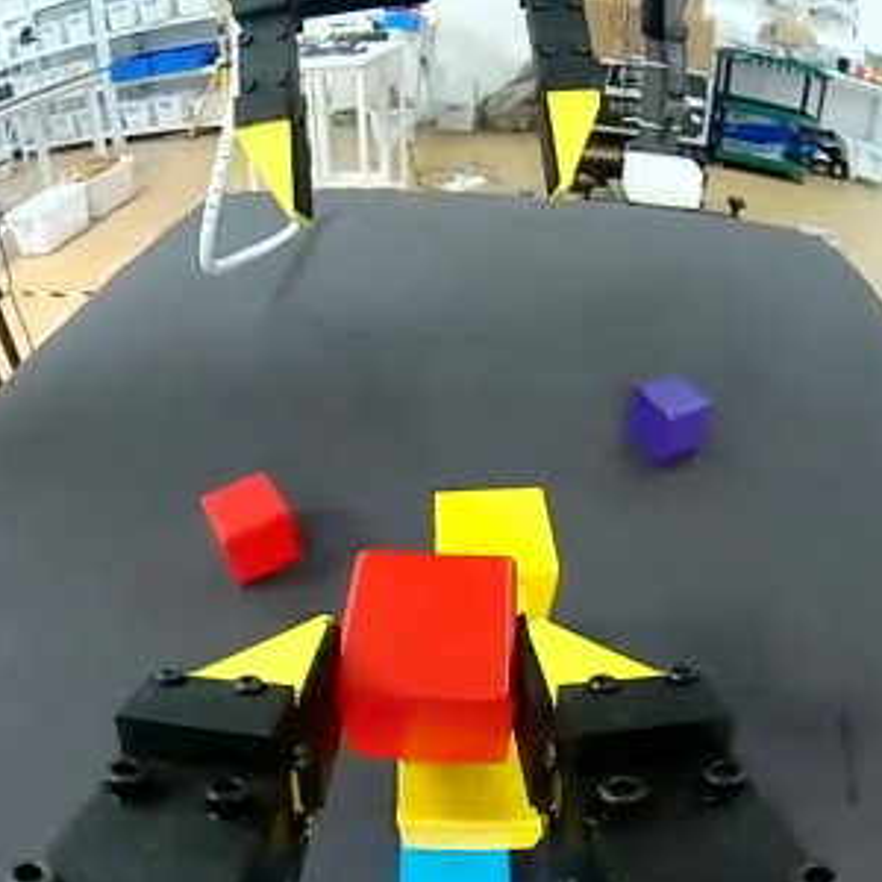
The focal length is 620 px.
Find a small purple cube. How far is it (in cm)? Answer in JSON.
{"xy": [668, 421], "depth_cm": 29.1}
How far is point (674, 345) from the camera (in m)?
0.39
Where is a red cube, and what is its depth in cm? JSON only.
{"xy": [248, 515], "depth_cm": 23.9}
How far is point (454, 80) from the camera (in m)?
3.76
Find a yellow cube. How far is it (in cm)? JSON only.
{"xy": [477, 521], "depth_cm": 16.1}
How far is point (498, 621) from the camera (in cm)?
10.5
